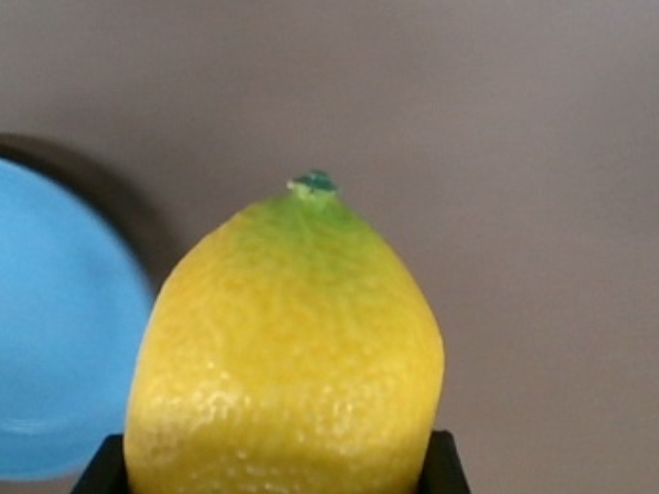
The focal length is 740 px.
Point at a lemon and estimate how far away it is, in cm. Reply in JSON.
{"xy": [287, 388], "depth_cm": 12.6}
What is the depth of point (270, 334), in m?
0.13
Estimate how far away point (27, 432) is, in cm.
41.4
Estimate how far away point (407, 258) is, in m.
0.37
